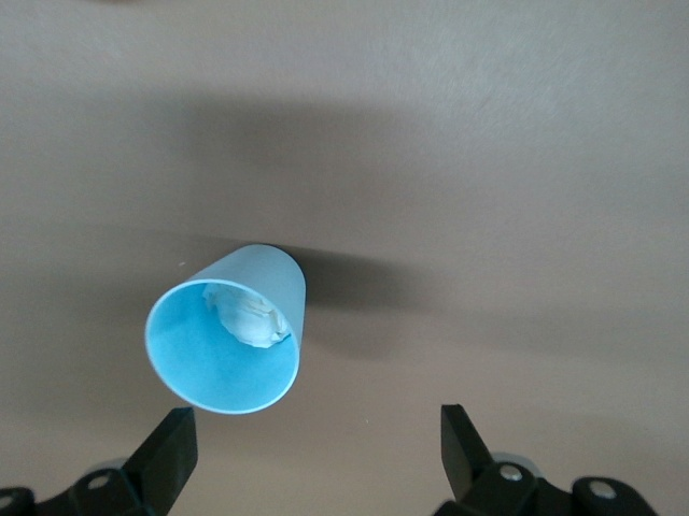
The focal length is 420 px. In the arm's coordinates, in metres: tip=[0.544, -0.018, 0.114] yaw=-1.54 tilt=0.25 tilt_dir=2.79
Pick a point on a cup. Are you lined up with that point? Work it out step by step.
Cup: at (223, 375)
Where the gripper would land: (347, 283)
Gap right in the image: about -0.069 m
Gap up in the image: about -0.036 m
Image right, in the arm's axes = (cos(yaw), sin(yaw)) = (cos(-1.54), sin(-1.54)) = (0.031, -1.000)
Image up, in the arm's axes = (-sin(yaw), cos(yaw)) = (1.000, 0.031)
Move = gap right * image right + gap up * image up = -0.069 * (0.031, -1.000) + (-0.036) * (1.000, 0.031) = (-0.038, 0.068) m
Goal = tip + move = (0.544, -0.018) + (-0.038, 0.068) = (0.506, 0.050) m
Length of the move = sqrt((-0.038)^2 + 0.068^2) = 0.078 m
Lined up (within 0.02 m)? 0.078 >= 0.02, so no
